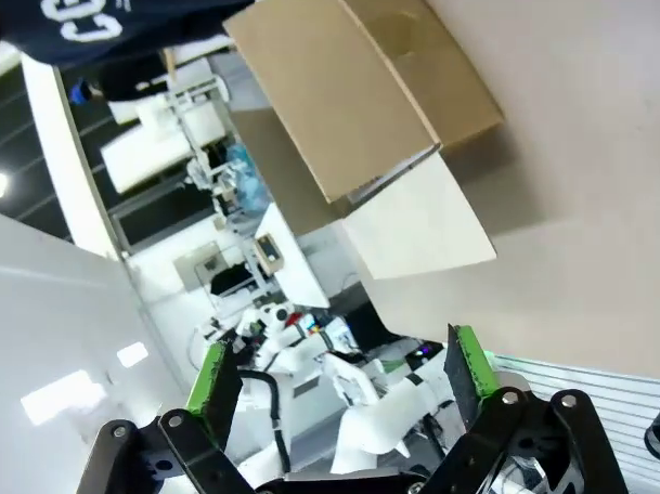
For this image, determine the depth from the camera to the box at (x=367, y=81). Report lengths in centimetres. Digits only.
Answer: 38.6
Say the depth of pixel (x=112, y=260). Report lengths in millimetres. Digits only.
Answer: 4490
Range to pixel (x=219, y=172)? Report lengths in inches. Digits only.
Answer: 179.7
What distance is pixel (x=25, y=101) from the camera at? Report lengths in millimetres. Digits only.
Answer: 3936
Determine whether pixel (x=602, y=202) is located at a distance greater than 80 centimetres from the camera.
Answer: No
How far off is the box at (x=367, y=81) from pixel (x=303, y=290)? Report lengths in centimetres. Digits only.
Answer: 178.4
